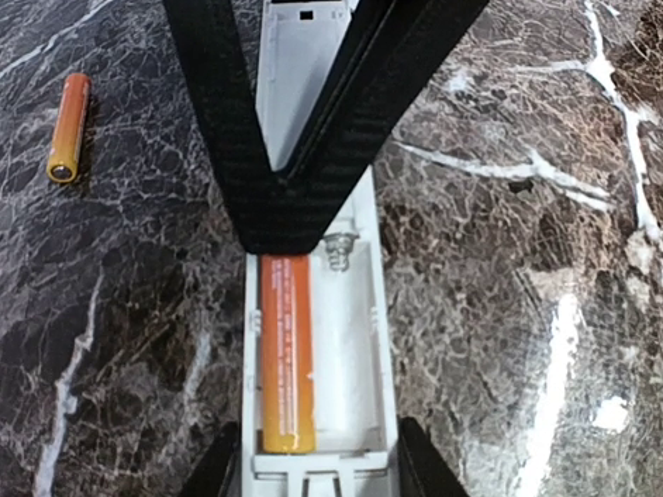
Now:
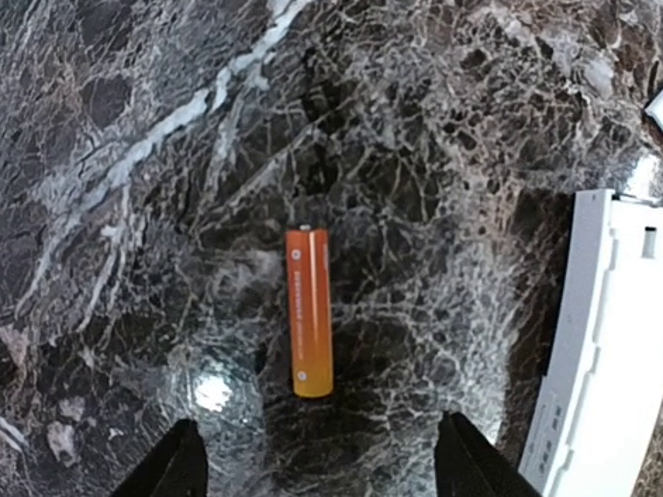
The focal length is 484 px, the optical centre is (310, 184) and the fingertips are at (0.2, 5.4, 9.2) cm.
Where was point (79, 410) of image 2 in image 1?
out of view
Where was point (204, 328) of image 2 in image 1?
[2, 160]
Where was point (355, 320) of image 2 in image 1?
[104, 135]
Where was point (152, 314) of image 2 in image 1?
out of view
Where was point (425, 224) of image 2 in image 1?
[159, 78]
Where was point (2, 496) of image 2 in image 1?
out of view
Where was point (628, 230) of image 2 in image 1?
[287, 15]
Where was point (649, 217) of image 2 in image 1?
[304, 6]
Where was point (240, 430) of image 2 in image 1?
[4, 230]
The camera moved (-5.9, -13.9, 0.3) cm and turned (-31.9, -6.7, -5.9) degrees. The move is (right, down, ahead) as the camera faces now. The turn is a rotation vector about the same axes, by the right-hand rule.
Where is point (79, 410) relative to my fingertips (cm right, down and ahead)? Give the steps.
Same point in image 1: out of view, so can't triangulate
Depth by eye ≈ 12.9 cm
Right of the camera ≈ -7.3 cm
Down from the camera ≈ 7.1 cm
Offset = (right, down, depth) - fingertips = (-7.3, 7.1, 12.9) - (0.2, 5.4, 9.2) = (-7.5, 1.7, 3.7) cm
Between the fingers? no
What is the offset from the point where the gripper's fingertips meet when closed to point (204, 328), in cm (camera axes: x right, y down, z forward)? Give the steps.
Same point in image 1: (2, 160)
Lens distortion: large, but it mostly cancels out here
Corrected for the turn = (2, 160) rotated by (31.9, 6.7, 5.9) degrees = (39, -175)
Parallax in y = -175 - 328 = -503 px
Pixels from centre = -175 - 184 = -359 px
Depth = (focal length * move down - pixels from centre * move ahead) / parallax = (484 * (-13.9) - (-359) * 0.3) / (-503) = (-6727.6 - (-107.7)) / (-503) = -6619.9 / (-503) = 13.2 cm
Right of the camera ≈ -3.0 cm
Down from the camera ≈ 4.1 cm
Offset = (right, down, depth) - fingertips = (-3.0, 4.1, 13.2) - (0.2, 5.4, 9.2) = (-3.2, -1.3, 4.0) cm
Between the fingers? no
